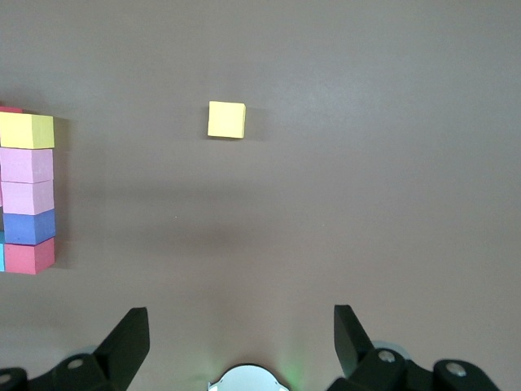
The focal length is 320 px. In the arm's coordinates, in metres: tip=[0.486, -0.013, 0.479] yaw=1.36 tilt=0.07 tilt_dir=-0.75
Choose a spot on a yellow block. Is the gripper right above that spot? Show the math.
Yellow block: at (226, 117)
Going straight down, the gripper lands at: (263, 184)
Offset right in the image ≈ -0.062 m
Offset up in the image ≈ 0.128 m
Image right, in the arm's axes = (cos(yaw), sin(yaw)) = (cos(1.36), sin(1.36)) = (0.209, 0.978)
Image up, in the arm's axes = (-sin(yaw), cos(yaw)) = (-0.978, 0.209)
Move = offset right × image right + offset up × image up = -0.062 × (0.209, 0.978) + 0.128 × (-0.978, 0.209) = (-0.138, -0.034) m
New position = tip + move = (0.486, -0.013) + (-0.138, -0.034) = (0.348, -0.047) m
Distance to move = √((-0.138)² + (-0.034)²) = 0.142 m
Lined up (within 0.02 m)? 0.142 ≥ 0.02, so no
